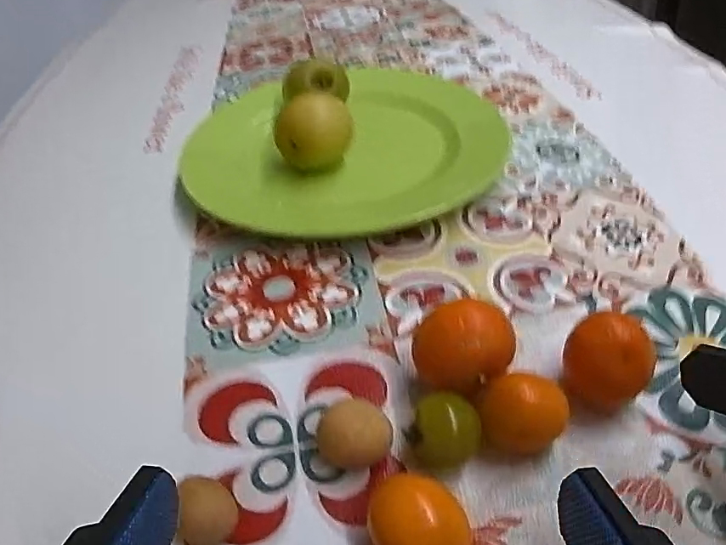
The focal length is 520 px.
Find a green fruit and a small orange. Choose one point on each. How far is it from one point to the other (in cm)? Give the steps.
Green fruit: pixel (314, 127), depth ≈ 29.5 cm
Small orange: pixel (523, 411), depth ≈ 18.3 cm
Difference across the image ≈ 17.5 cm
Depth difference = 29.5 − 18.3 = 11.2 cm
Total distance = √(difference across the image² + depth difference²) = √(17.5² + 11.2²) = 20.8 cm
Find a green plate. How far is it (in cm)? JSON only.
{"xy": [428, 145], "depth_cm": 33.8}
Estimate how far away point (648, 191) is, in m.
0.308
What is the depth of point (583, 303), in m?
0.248
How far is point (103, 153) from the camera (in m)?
0.385
